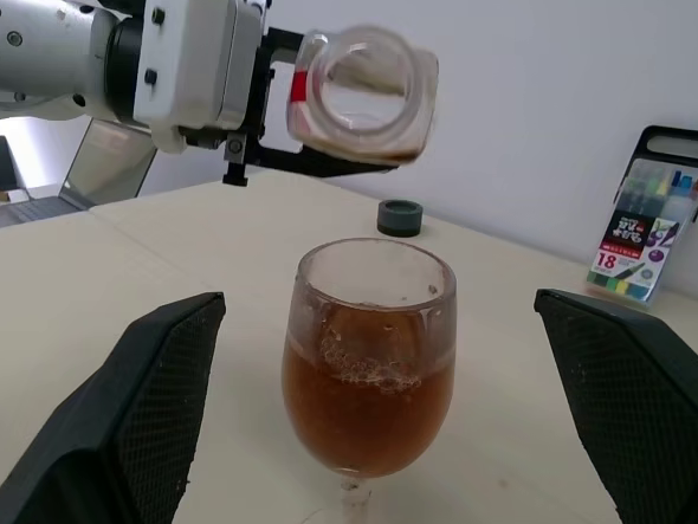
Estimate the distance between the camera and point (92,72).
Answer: The picture puts point (92,72) at a depth of 0.187 metres.
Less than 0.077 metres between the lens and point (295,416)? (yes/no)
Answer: no
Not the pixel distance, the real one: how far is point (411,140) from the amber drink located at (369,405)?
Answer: A straight line from point (411,140) to the amber drink located at (369,405) would be 0.096 metres long.
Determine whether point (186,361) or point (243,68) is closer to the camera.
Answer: In the depth comparison of point (186,361) and point (243,68), the closer one is point (186,361).
